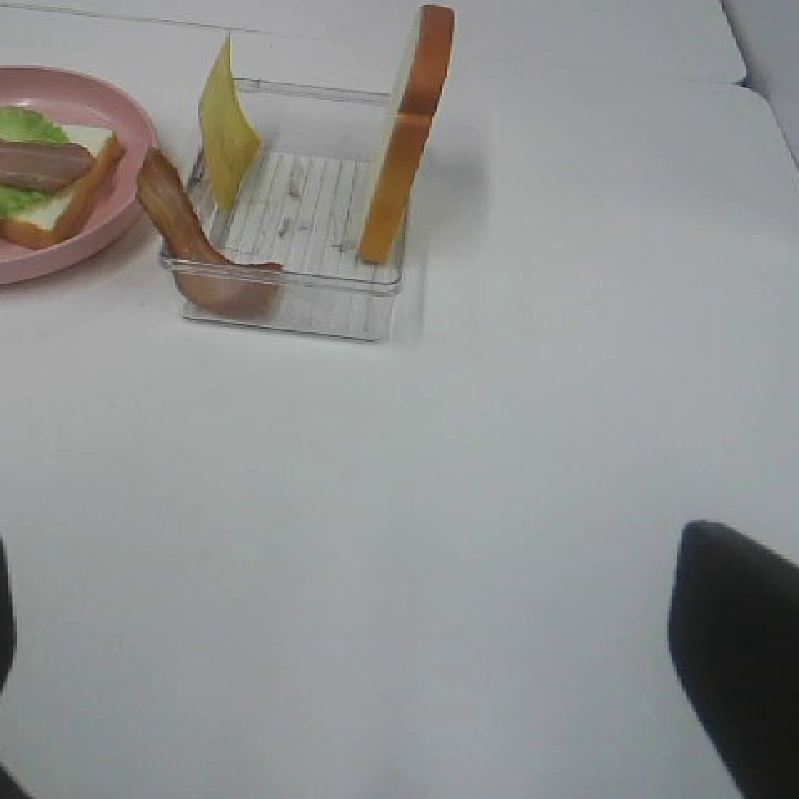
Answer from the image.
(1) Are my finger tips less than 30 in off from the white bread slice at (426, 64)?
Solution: Yep
